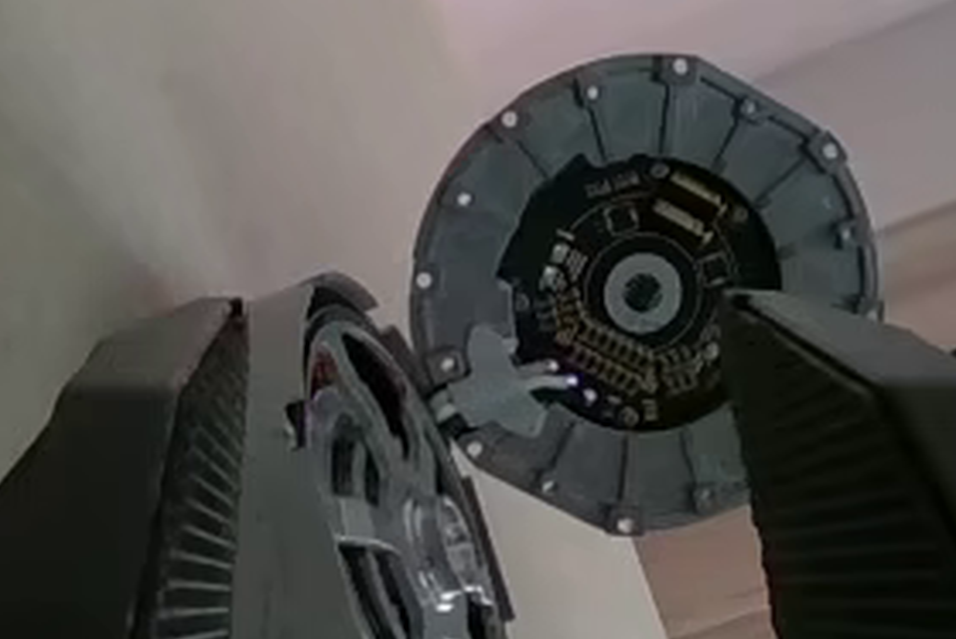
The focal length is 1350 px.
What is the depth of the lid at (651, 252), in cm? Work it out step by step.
Actual size ≈ 7.9 cm
Opposite edges: (495, 476), (762, 96)
Size in the image = sqrt((762 - 495)^2 + (476 - 96)^2) = 464 px
Depth = focal length * actual size / size in the image = 1350 * 7.9 / 464 = 23.0 cm
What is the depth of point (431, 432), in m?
0.234
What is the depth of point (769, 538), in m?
0.096
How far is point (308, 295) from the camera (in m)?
0.212
